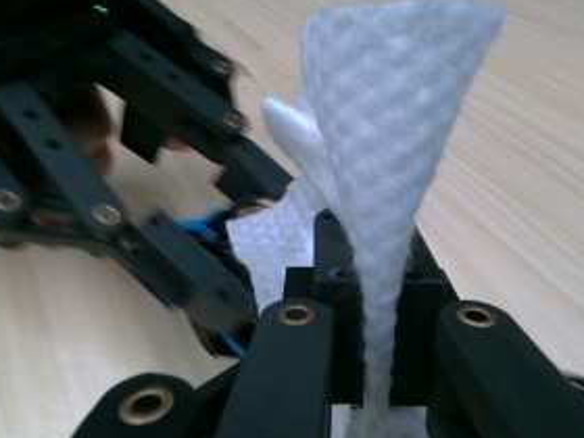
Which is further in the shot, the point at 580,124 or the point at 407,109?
the point at 580,124

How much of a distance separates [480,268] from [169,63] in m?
0.147

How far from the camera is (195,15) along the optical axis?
14.81 inches

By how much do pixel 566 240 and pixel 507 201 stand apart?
32 millimetres

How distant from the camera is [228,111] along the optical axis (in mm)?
149

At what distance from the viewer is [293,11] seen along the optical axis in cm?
37.3

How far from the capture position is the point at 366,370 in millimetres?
80

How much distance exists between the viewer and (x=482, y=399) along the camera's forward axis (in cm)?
5.4

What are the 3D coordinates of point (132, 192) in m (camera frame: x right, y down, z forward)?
(-0.082, -0.014, 0.237)

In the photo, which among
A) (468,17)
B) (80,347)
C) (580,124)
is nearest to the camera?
(468,17)

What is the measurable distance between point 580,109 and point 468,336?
0.261 meters

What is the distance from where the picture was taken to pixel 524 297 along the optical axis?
0.593 ft

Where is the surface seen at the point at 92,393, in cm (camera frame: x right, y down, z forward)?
(-7.2, 6.3, 16.8)

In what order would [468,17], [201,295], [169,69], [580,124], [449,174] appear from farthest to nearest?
[580,124], [449,174], [169,69], [201,295], [468,17]

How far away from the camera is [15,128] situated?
0.122m

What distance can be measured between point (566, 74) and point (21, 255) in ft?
1.095

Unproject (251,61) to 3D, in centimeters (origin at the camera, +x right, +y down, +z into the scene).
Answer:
(-2.9, -11.2, 32.0)

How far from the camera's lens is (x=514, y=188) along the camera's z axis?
0.726 ft

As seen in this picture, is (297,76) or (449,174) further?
(297,76)

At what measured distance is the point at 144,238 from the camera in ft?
0.396

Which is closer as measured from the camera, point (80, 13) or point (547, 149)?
point (80, 13)

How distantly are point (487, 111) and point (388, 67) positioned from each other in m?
0.224

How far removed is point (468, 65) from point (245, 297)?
0.078 m
